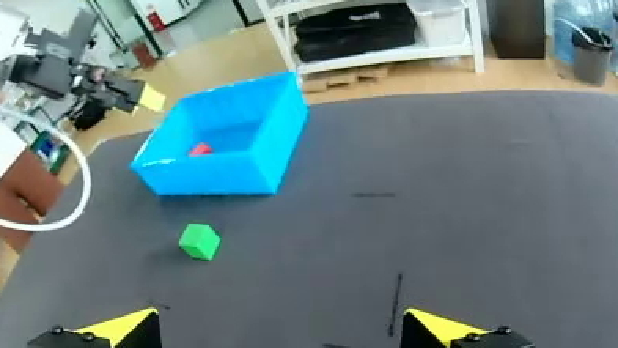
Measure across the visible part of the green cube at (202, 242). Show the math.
Actual size ≈ 4.4 cm
Edge pixels: (183, 233), (217, 250)
Apparent size = √((217 - 183)² + (250 - 233)²) = 38 px
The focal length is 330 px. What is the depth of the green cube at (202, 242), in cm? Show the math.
Depth = focal length · actual size / apparent size = 330 · 4.4 / 38 = 38.2 cm
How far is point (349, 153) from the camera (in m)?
0.40
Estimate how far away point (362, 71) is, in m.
1.81
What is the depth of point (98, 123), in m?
3.30
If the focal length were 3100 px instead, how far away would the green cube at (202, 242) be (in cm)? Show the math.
Depth = focal length · actual size / apparent size = 3100 · 4.4 / 38 = 358.9 cm
